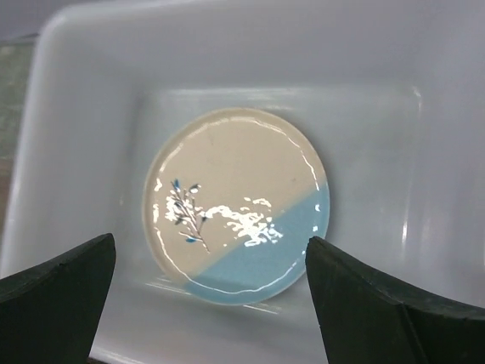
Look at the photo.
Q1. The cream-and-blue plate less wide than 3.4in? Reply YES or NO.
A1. NO

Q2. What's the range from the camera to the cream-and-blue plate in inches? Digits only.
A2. 14.3

